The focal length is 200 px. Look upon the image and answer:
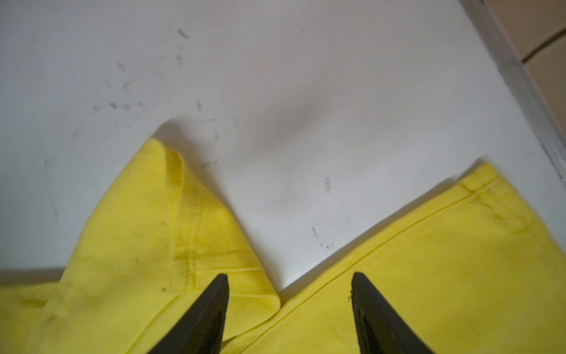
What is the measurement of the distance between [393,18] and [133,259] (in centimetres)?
31.2

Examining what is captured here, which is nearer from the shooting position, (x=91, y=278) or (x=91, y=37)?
(x=91, y=278)

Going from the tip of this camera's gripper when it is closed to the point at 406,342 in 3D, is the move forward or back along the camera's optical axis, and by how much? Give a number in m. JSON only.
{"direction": "back", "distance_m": 0.035}

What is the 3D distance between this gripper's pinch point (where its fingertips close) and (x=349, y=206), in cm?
10.4

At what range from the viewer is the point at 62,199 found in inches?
8.10

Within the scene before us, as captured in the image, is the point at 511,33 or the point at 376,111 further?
the point at 511,33

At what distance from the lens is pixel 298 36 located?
0.602 ft

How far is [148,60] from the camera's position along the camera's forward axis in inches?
7.76

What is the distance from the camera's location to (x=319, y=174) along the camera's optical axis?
0.18 metres

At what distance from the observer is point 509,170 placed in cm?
16.8

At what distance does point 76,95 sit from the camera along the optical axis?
0.671 ft

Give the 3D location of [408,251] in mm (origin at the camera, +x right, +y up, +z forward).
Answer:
(104, -65, 174)

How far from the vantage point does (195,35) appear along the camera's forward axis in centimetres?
19.3

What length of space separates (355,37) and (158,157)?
0.21 meters

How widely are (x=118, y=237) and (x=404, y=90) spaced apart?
289mm

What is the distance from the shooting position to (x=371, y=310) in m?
0.07

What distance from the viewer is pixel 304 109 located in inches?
7.21

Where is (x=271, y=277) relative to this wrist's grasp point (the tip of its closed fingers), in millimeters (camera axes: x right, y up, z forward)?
(-16, -43, 94)

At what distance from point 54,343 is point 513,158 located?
424mm

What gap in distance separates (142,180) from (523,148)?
13.31 inches

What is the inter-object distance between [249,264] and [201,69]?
0.18m

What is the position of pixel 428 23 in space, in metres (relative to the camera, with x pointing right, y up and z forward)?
(0.121, 0.122, 0.173)

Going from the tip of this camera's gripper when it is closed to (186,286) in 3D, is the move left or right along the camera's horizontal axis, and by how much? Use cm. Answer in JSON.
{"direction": "left", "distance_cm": 8.9}

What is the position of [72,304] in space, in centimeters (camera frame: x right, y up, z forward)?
(-19.5, -11.1, 17.8)

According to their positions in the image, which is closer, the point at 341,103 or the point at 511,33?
the point at 341,103
